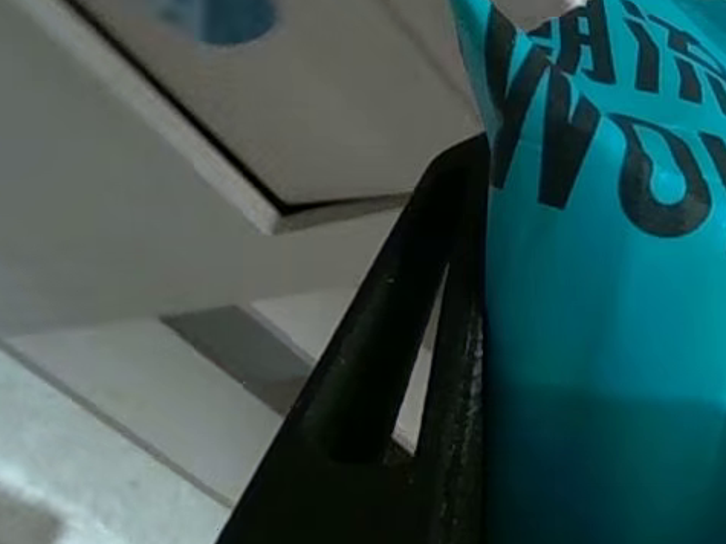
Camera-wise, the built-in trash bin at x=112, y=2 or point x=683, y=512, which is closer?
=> Point x=683, y=512 is nearer.
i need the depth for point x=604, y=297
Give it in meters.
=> 0.074 m.
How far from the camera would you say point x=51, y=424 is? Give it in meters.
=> Close to 1.079 m.
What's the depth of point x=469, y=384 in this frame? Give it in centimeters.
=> It's about 7.9 cm away.
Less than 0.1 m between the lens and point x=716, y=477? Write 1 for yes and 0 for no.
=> 1
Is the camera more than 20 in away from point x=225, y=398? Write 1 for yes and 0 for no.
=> 1
